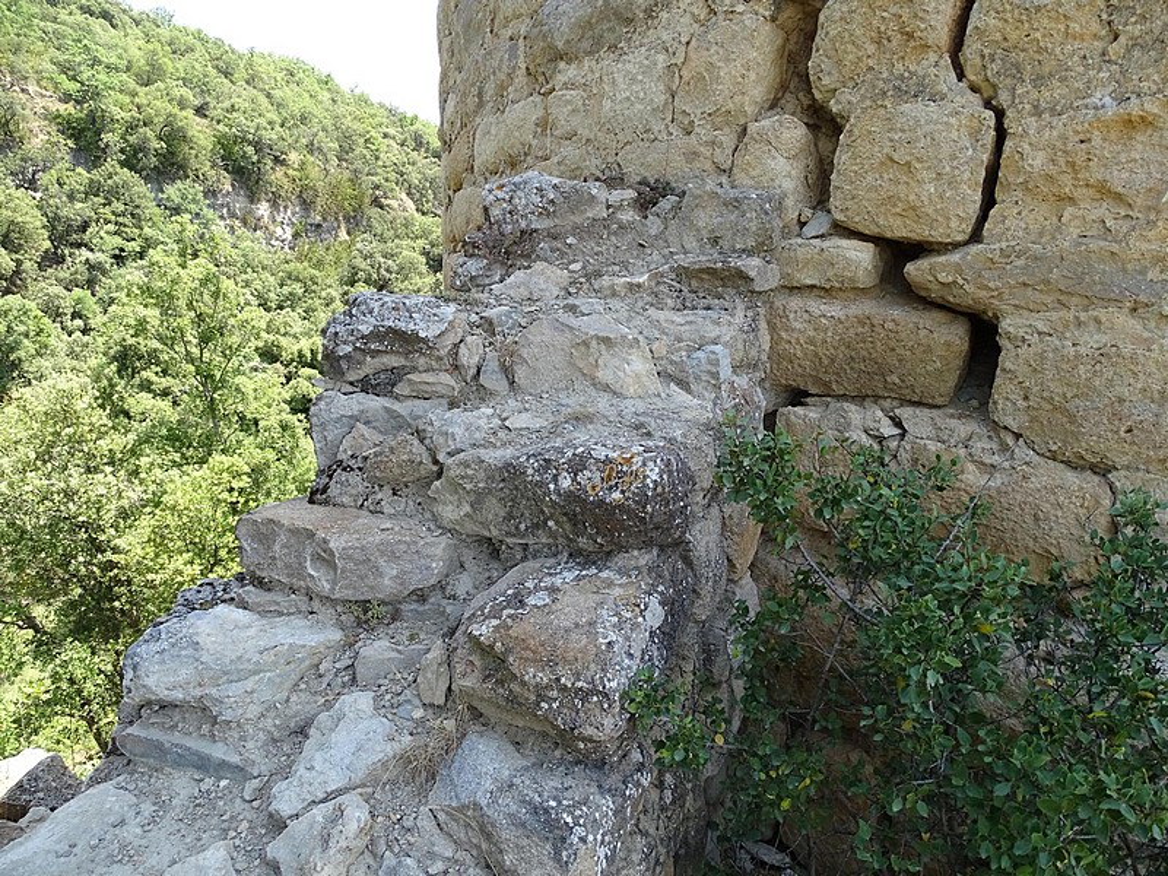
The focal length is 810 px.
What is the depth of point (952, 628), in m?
1.247
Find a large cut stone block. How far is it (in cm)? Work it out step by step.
Position in the image: (570, 494)
Endpoints: (429, 494), (689, 491)
Apparent size = √((689 - 429)² + (494 - 491)²) = 260 px
True size ≈ 48.0 cm
Depth = focal length × true size / apparent size = 810 × 48.0 / 260 = 149.5 cm
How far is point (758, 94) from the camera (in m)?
2.057
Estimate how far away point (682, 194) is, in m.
2.111
